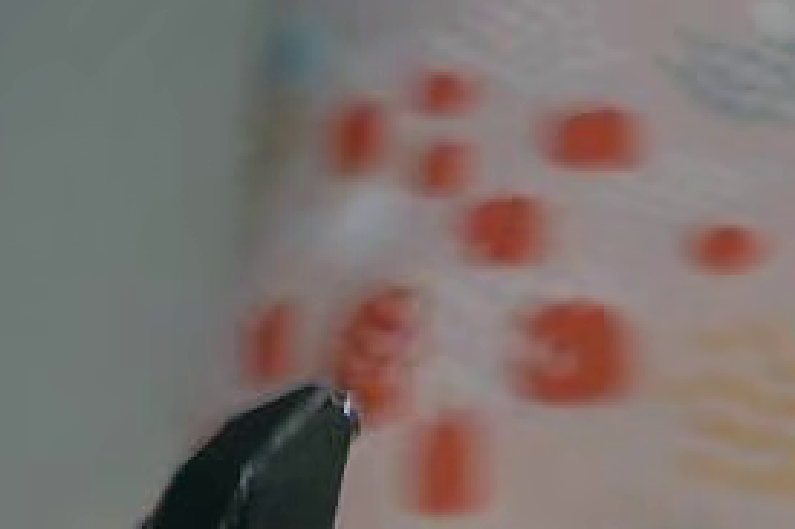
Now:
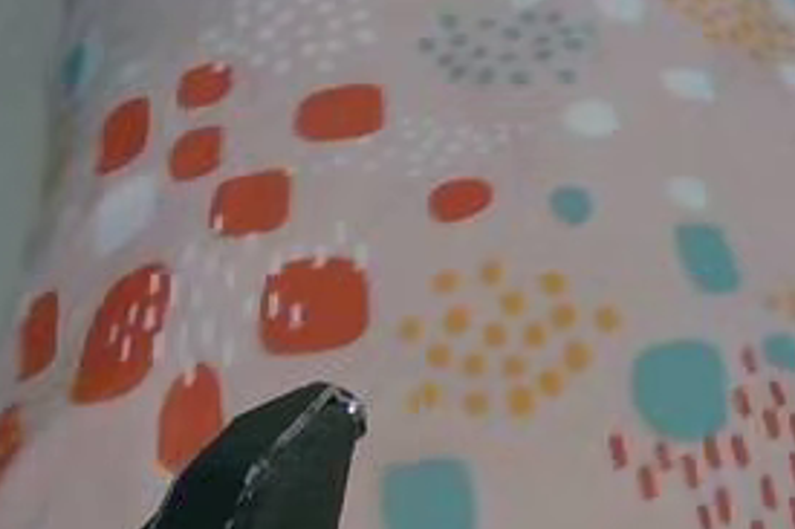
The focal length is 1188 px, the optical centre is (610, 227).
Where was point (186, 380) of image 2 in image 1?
[441, 420]
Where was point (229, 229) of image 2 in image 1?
[480, 258]
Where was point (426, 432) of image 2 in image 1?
[697, 504]
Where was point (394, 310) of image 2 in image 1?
[661, 367]
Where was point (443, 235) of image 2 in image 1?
[710, 287]
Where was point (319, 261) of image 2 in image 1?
[579, 305]
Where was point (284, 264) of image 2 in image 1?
[542, 304]
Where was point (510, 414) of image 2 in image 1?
[787, 495]
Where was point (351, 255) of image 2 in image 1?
[613, 301]
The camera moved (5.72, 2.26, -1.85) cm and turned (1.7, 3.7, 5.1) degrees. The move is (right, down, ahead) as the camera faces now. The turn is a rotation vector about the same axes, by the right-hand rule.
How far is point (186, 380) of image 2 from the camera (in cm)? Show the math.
Same point in image 1: (441, 420)
Lens distortion: small
Corrected for the turn = (441, 420) rotated by (-1.7, -3.7, -5.1) degrees = (381, 477)
Parallax in x = 381 - 186 = 195 px
Pixels from centre = 381 - 610 = -229 px
Depth = (focal length × move right - pixels from centre × move ahead) / parallax = (1188 × 5.72 - (-229) × (-1.85)) / 195 = (6795.36 - 423.65) / 195 = 6371.71 / 195 = 32.7 cm
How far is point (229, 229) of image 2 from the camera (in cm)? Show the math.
Same point in image 1: (480, 258)
Lens distortion: small
Corrected for the turn = (480, 258) rotated by (-1.7, -3.7, -5.1) degrees = (406, 309)
Parallax in x = 406 - 229 = 177 px
Pixels from centre = 406 - 610 = -204 px
Depth = (focal length × move right - pixels from centre × move ahead) / parallax = (1188 × 5.72 - (-204) × (-1.85)) / 177 = (6795.36 - 377.4) / 177 = 6417.96 / 177 = 36.3 cm
